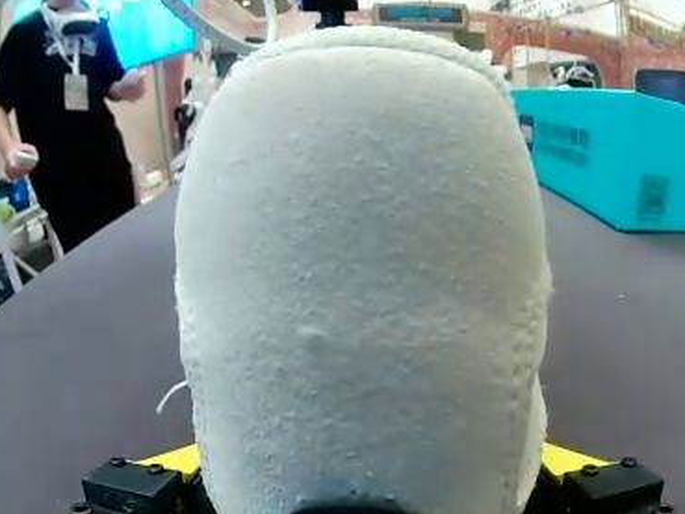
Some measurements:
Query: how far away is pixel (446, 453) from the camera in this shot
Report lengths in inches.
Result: ~2.1 in.
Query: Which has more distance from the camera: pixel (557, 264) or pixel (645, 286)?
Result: Pixel (557, 264).
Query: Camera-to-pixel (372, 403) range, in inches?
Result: ~2.1 in.
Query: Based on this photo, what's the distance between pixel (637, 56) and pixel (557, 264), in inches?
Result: ~264.1 in.
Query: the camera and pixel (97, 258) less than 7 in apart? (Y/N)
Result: N.
